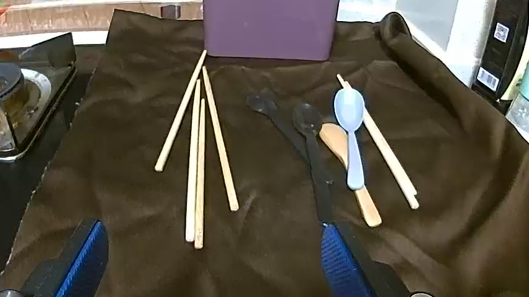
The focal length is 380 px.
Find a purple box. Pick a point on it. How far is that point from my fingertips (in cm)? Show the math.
Where the fingertips would meet: pixel (212, 221), depth ≈ 13.1 cm
Purple box: pixel (265, 15), depth ≈ 48.6 cm
Forward = object depth - fingertip depth = 48.6 - 13.1 = 35.5 cm
Right of the fingertips ≈ 6.9 cm
Down from the fingertips ≈ -17.5 cm
Straight-line distance = √(forward² + right² + down²) = √(35.5² + 6.9² + (-17.5)²) = 40.2 cm
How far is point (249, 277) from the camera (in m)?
0.239
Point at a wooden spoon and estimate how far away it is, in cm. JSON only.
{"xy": [334, 138], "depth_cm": 36.7}
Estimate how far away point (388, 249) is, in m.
0.253
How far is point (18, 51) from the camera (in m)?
0.555
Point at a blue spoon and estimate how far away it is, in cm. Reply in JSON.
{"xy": [348, 105], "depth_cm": 40.4}
